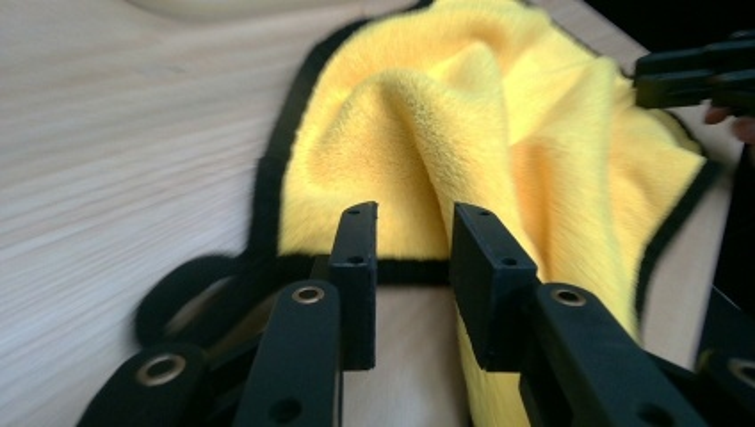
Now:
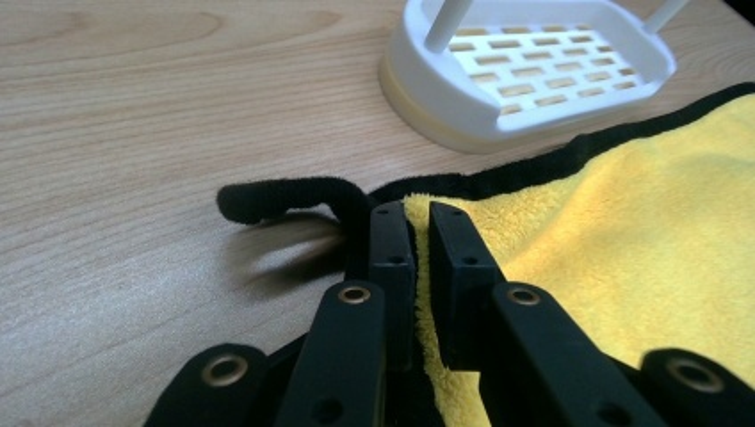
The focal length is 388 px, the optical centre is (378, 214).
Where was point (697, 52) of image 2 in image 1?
out of view
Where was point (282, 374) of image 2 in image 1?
on the gripper
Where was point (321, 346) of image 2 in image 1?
on the gripper
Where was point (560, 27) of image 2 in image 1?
out of view
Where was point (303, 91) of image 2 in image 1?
out of view
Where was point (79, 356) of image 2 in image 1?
out of view
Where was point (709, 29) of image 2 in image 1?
out of view
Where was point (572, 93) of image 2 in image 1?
out of view
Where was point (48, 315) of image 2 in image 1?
out of view
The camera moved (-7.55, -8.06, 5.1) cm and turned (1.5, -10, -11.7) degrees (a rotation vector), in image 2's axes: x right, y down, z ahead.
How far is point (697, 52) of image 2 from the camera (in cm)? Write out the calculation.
Same point in image 1: out of view, so can't triangulate
Estimated depth ≈ 29.6 cm
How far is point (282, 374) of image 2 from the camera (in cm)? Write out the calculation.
Same point in image 1: it moves with the camera, so can't triangulate
Estimated depth ≈ 6.3 cm
